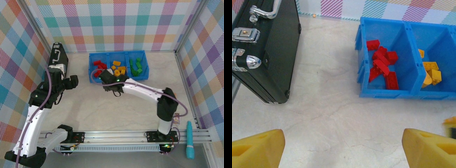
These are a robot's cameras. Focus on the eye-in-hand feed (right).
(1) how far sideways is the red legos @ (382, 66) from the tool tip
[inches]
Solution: right by 4.9
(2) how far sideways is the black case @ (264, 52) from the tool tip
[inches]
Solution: left by 5.1
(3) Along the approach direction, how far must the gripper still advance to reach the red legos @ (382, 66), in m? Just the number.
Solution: 0.333
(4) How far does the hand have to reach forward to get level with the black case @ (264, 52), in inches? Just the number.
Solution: 6.3
